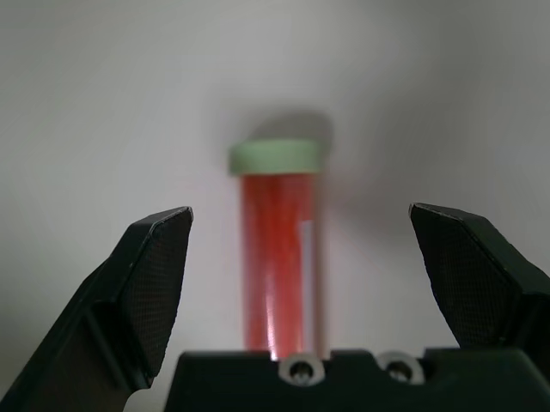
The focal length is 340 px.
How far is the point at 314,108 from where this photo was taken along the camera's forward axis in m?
0.143

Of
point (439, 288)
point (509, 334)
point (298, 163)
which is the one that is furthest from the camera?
point (298, 163)

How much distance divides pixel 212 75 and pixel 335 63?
52 mm

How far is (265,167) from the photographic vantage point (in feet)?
0.394

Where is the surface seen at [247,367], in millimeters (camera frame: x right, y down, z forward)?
(-4, 25, 53)

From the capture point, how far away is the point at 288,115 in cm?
14.4

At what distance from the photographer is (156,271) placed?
0.245 ft

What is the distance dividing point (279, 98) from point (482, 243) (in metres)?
0.100

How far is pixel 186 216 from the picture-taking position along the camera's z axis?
9.9 cm

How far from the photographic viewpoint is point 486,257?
6.8 cm

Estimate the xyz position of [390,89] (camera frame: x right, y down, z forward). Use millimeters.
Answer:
(48, -47, 139)

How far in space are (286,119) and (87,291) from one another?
105 millimetres

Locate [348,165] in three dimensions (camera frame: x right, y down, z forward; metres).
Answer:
(0.031, -0.016, 0.141)

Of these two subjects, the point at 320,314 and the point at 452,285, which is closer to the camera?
the point at 452,285

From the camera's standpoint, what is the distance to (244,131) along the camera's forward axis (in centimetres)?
14.5

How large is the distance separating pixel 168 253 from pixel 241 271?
0.062 metres

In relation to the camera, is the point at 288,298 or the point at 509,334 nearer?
the point at 509,334

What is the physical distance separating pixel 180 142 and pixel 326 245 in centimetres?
7.6

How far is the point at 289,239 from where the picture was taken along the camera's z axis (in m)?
0.128

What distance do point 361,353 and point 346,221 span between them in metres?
0.087

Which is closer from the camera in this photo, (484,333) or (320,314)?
(484,333)

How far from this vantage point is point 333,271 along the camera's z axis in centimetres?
14.1

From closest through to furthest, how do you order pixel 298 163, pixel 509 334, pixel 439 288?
pixel 509 334 < pixel 439 288 < pixel 298 163
